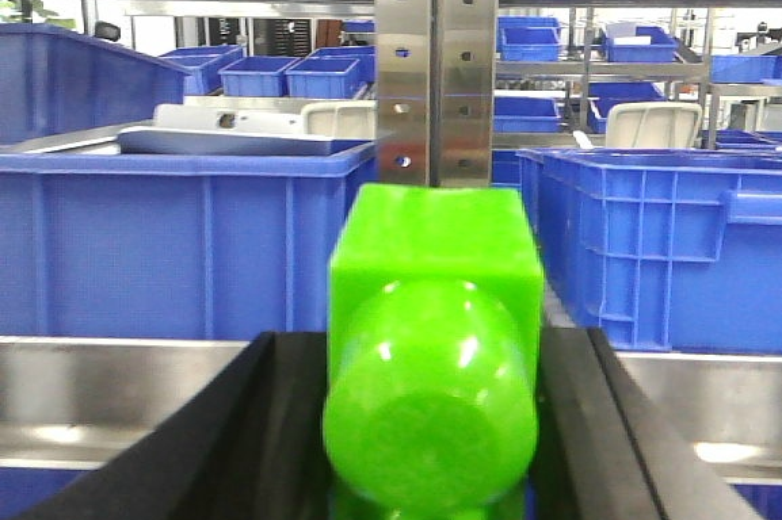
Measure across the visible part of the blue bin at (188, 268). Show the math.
Physical size ≈ 14.6 cm
Edge pixels: (185, 156), (190, 339)
Apparent size = √((190 - 185)² + (339 - 156)²) = 183 px
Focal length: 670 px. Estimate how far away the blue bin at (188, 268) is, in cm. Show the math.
Distance = focal length · physical size / apparent size = 670 · 14.6 / 183 = 53.5 cm
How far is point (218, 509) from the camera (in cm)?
7.4
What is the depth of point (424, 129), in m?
0.620
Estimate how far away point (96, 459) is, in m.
0.466
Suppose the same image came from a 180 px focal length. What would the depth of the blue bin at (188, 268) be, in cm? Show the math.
Distance = focal length · physical size / apparent size = 180 · 14.6 / 183 = 14.4 cm
